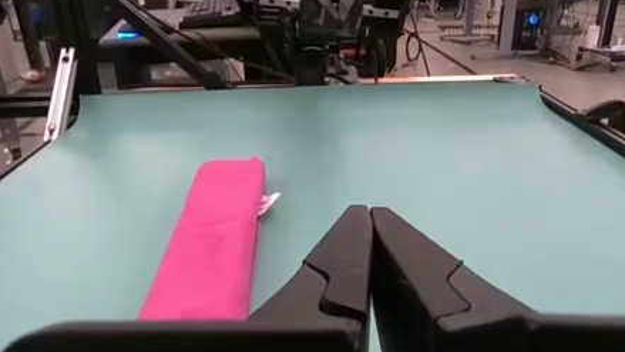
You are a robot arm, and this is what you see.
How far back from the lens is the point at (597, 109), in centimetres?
65.4 cm
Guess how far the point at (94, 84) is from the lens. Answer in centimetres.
80.0 cm
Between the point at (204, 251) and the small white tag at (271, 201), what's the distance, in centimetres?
10.8 cm
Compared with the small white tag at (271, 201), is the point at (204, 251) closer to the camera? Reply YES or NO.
YES
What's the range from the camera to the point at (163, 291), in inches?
13.5 in
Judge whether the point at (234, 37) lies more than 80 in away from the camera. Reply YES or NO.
NO
